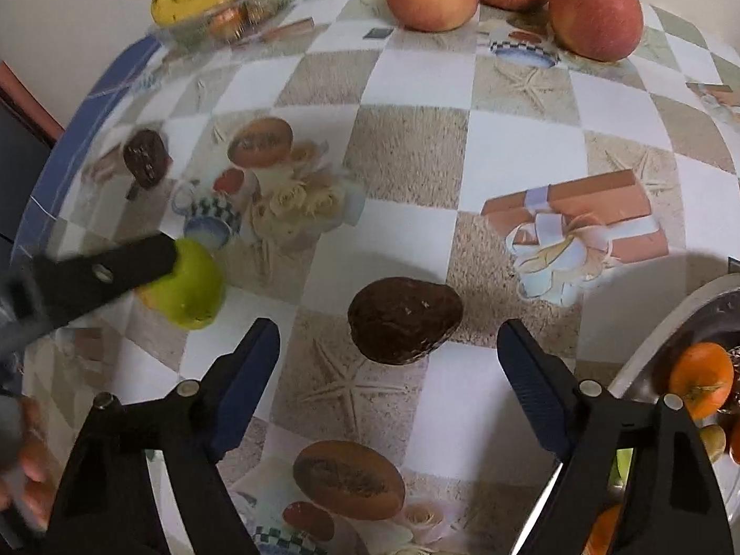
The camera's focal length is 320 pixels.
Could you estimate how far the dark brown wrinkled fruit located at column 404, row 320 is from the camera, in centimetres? 12
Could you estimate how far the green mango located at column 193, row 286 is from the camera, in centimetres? 14
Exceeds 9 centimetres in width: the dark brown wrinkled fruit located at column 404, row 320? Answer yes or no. no
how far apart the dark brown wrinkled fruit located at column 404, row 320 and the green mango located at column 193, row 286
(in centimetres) 10
